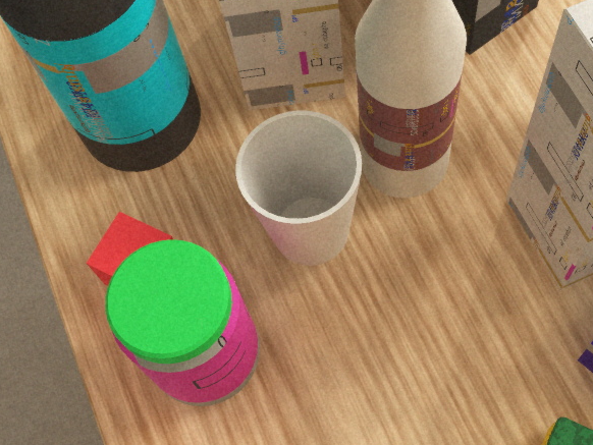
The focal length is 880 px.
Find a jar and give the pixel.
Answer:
(182,322)

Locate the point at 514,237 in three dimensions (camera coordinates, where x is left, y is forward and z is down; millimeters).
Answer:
(-142, 573, 10)

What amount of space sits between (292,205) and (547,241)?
16.7 centimetres

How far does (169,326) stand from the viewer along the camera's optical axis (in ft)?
1.484

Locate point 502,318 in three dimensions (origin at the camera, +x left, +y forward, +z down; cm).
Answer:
(-13.0, 55.2, 6.0)

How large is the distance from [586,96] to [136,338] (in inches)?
9.90

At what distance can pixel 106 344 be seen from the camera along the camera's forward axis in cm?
57.0

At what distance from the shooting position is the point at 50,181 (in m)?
0.622

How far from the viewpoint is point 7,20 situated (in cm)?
47.9

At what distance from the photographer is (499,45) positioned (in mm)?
633

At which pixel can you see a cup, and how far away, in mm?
[302,182], 578 mm

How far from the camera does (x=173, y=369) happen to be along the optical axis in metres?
0.462

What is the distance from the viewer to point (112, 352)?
1.860ft

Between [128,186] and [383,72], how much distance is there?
227mm

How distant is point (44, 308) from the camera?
1.512 meters
